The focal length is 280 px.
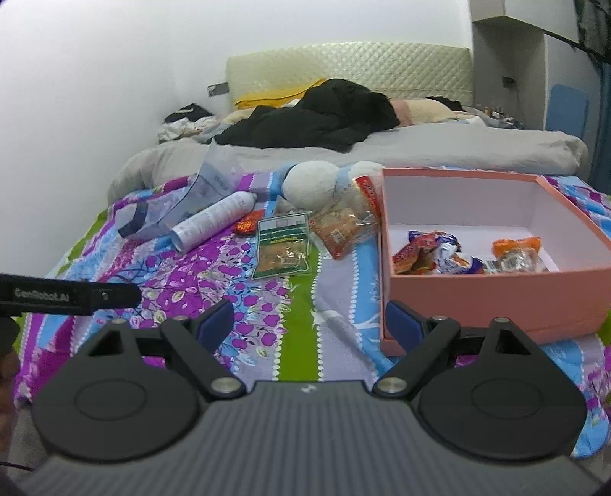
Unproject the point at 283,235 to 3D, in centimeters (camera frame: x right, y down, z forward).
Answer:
(-4.9, -0.3, 52.8)

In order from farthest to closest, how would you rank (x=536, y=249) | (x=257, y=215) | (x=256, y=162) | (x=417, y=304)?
(x=256, y=162) > (x=257, y=215) > (x=536, y=249) > (x=417, y=304)

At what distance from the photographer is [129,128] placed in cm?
137.9

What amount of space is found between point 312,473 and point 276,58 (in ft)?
7.003

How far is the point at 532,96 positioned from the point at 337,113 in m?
1.659

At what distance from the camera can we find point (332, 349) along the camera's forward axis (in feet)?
1.038

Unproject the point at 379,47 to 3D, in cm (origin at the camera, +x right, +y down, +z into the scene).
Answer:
(48.3, -131.5, 161.8)

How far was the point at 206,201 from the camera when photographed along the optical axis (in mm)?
575

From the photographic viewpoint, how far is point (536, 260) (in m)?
0.354

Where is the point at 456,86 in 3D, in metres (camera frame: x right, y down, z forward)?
(1.070, -1.104, 1.666)

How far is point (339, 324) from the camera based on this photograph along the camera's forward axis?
335 mm

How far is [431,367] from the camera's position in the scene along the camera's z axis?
0.211 ft

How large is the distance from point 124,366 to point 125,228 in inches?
23.60

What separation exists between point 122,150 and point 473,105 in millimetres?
2415

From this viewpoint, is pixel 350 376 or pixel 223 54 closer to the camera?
pixel 350 376

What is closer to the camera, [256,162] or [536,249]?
[536,249]

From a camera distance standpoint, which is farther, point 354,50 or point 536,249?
point 354,50

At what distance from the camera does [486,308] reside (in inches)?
9.29

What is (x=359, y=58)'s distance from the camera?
1675 mm

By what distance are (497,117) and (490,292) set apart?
84.33 inches

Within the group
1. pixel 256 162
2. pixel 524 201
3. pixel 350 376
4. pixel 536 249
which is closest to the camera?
pixel 350 376

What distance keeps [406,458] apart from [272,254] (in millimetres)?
466

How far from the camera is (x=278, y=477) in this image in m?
0.033
